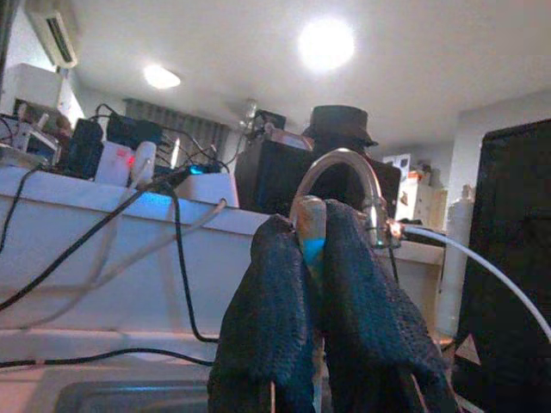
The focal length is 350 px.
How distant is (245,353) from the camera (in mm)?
58

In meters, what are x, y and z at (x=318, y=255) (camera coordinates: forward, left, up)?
(0.082, -0.009, -0.011)

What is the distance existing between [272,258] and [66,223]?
1.447 ft

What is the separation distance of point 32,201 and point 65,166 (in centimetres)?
8.3

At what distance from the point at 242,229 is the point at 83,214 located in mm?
211

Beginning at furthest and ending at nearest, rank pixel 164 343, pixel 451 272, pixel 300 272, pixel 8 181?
pixel 451 272 > pixel 164 343 > pixel 8 181 > pixel 300 272

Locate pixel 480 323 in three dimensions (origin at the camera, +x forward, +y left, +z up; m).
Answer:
(0.542, -0.315, -0.176)

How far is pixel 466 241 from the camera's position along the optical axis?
0.585 metres

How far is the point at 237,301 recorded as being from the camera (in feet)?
0.227

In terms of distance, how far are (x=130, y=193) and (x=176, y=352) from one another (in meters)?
0.231

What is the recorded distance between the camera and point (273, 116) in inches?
31.90

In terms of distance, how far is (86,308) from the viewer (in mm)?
454

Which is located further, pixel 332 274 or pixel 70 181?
pixel 70 181

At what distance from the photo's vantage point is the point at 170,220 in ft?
1.555

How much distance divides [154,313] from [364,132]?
1.885 ft

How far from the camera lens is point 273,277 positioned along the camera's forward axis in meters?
0.068

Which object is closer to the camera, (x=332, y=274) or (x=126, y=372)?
(x=332, y=274)

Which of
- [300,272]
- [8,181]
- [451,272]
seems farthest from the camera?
[451,272]

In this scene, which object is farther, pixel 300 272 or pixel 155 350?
pixel 155 350

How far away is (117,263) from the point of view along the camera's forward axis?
0.456 metres

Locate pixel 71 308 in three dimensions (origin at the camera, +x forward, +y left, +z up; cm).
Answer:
(44.6, 26.6, -12.6)

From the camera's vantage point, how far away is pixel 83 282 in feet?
1.454

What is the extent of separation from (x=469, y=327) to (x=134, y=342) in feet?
1.671
